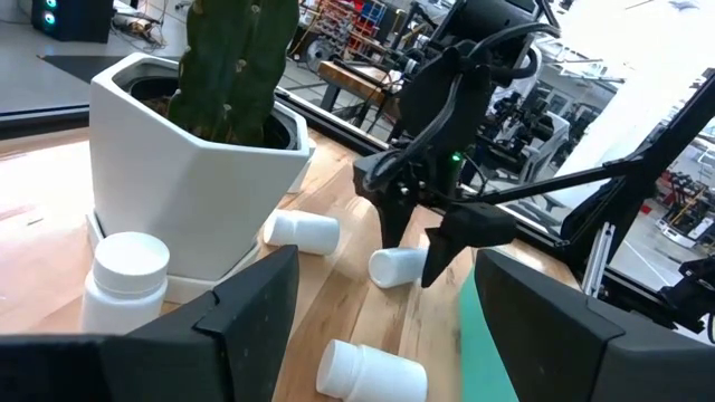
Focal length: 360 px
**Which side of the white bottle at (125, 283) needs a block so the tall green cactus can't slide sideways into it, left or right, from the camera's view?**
Right

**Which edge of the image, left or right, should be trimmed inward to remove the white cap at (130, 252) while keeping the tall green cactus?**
Left

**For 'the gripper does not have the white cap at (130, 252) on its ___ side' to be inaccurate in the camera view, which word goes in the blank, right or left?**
Left

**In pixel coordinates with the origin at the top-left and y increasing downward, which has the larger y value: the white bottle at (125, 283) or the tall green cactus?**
The white bottle

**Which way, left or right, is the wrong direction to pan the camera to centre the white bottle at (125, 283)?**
Right

